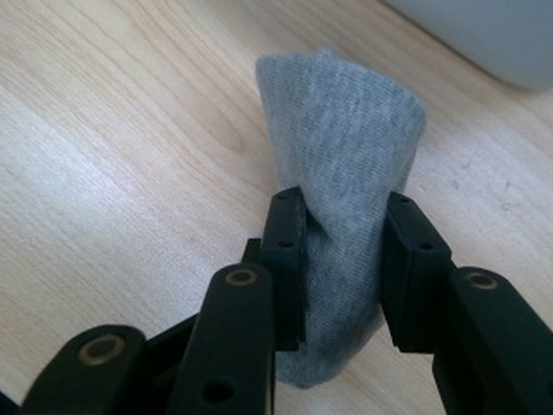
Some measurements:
Of the pair the point at column 206, row 92 and the point at column 467, row 275, the one farther out is the point at column 206, row 92.
A straight line from the folded cloth located at column 341, row 147 to the point at column 422, row 90 would be 83mm long.
Relative to the camera, the folded cloth located at column 341, row 147 sits at a depth of 85mm.
From the lens, the point at column 422, row 90 is about 147mm away.
From where the picture was taken, the point at column 477, row 52 is about 133mm away.
Measured from the camera, the point at column 201, row 142 is 151mm away.
The point at column 165, row 73 sits 151mm from the camera.
The point at column 443, row 204 is at a depth of 148mm.
